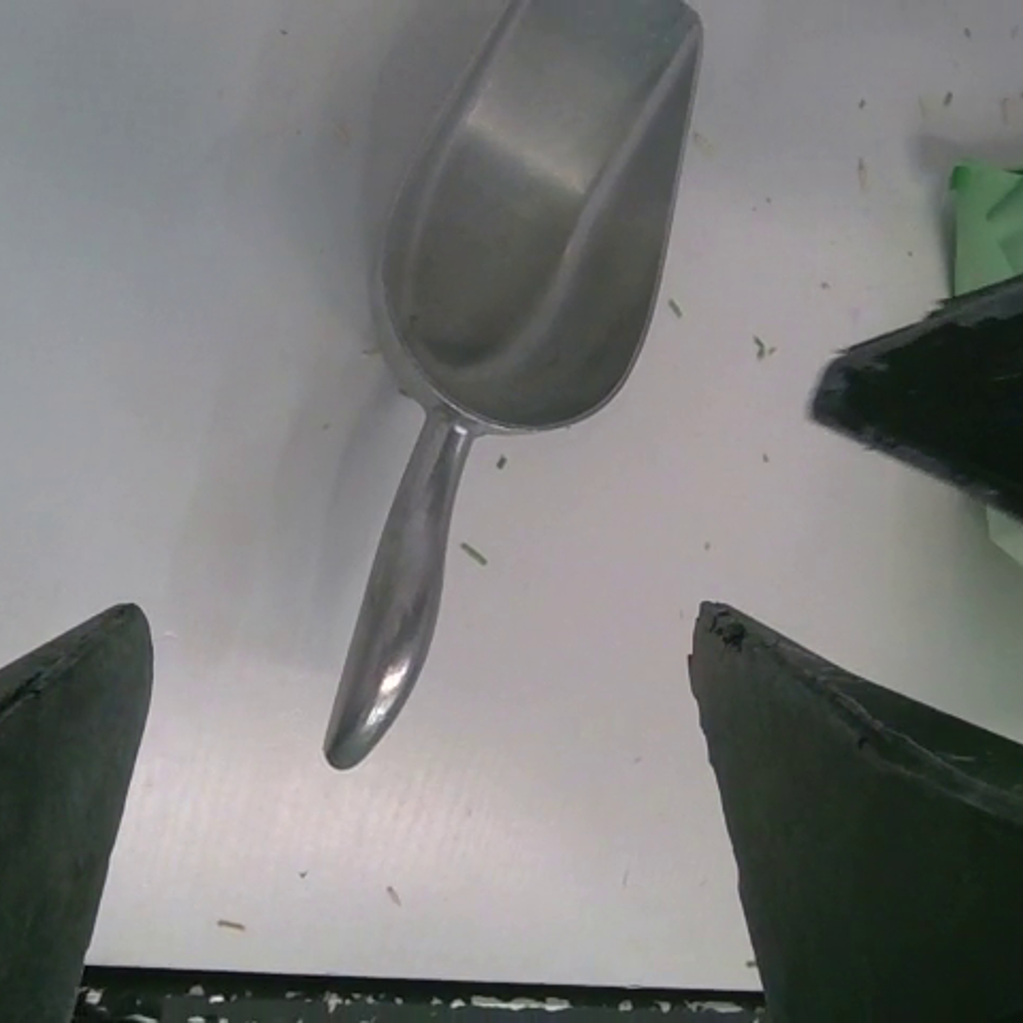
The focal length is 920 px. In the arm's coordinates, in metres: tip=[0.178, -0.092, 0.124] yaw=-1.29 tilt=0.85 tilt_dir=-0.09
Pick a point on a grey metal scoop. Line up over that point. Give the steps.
Grey metal scoop: pixel (527, 229)
Going straight down, the gripper lands at: (261, 536)
Gap right in the image ≈ 0.083 m
Gap up in the image ≈ 0.090 m
Image right, in the arm's axes = (cos(yaw), sin(yaw)) = (cos(-1.29), sin(-1.29)) = (0.277, -0.961)
Image up, in the arm's axes = (-sin(yaw), cos(yaw)) = (0.961, 0.277)
Move = gap right × image right + gap up × image up = 0.083 × (0.277, -0.961) + 0.090 × (0.961, 0.277) = (0.109, -0.055) m
Goal = tip + move = (0.178, -0.092) + (0.109, -0.055) = (0.287, -0.147) m
Distance to move = √(0.109² + (-0.055)²) = 0.122 m
Already lined up (within 0.02 m)? 0.122 ≥ 0.02, so no
